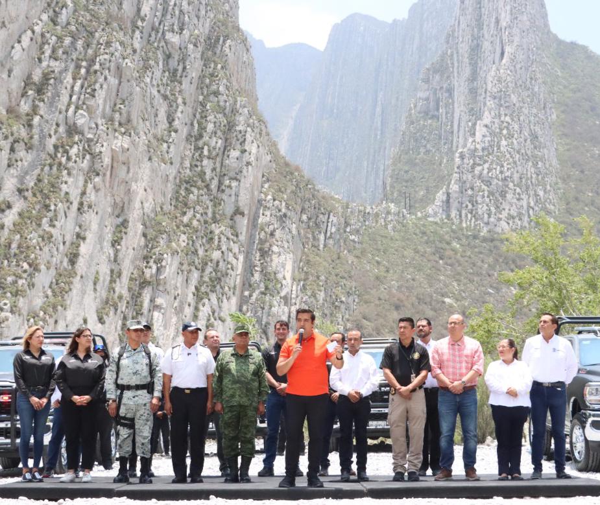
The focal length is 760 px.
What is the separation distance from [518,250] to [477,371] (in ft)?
78.0

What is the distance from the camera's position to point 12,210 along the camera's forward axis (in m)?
47.1

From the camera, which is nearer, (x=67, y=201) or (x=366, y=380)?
(x=366, y=380)

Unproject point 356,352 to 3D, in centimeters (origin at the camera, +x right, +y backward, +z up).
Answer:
(75, -1002, -133)

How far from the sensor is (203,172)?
236 feet

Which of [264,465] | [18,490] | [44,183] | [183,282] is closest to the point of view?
[18,490]

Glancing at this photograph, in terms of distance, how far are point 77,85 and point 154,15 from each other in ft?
64.8

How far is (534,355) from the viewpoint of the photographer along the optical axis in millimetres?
10336

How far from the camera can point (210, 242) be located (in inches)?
2741

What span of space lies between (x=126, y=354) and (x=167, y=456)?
6.03 m

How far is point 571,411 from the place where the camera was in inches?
480

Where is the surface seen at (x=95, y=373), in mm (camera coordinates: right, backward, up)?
(-2668, -9867, -1575)

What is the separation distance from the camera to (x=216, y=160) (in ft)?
242

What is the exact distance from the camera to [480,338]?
100 ft

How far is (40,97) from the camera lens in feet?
173

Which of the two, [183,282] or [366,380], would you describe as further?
[183,282]

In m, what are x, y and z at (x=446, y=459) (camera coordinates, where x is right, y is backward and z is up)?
(1.86, -9.59, -2.63)

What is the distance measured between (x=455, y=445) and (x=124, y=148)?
46.1 metres

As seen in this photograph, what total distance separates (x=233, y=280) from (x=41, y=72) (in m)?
25.7

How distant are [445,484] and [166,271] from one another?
53634 mm

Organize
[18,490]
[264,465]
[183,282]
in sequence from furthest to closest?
1. [183,282]
2. [264,465]
3. [18,490]

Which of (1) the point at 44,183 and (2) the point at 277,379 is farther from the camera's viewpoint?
(1) the point at 44,183

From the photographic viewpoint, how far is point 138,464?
43.2 feet
